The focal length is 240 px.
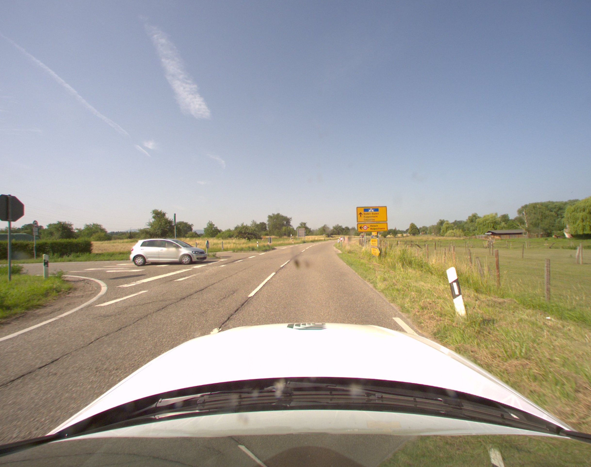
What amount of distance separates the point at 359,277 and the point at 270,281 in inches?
129

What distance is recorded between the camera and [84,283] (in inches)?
371

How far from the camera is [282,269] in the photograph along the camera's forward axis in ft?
36.8

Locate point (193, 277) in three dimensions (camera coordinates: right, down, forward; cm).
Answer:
(-402, 172, 950)

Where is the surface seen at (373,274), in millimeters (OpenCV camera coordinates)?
(2984, 1509, 8788)

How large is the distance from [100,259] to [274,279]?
14909 mm

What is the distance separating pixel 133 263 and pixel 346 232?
15213mm

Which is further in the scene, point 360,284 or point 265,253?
point 265,253

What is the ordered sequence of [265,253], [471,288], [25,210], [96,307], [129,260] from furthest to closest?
[265,253] → [129,260] → [25,210] → [471,288] → [96,307]

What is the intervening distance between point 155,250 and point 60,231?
97.3 metres

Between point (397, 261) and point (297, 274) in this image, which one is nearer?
point (297, 274)

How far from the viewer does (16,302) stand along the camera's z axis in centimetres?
568

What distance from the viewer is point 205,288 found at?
7.35m

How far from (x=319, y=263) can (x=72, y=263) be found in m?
16.4

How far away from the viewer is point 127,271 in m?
11.8

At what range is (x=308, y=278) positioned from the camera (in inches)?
339

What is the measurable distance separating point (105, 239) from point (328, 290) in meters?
96.0

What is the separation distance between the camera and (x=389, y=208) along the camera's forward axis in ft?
58.3

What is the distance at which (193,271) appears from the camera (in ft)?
37.1

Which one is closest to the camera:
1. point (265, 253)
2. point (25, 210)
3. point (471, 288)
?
point (471, 288)

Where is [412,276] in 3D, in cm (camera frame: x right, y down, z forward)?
(484, 173, 953)

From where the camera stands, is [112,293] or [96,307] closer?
[96,307]

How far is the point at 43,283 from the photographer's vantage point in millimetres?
8377
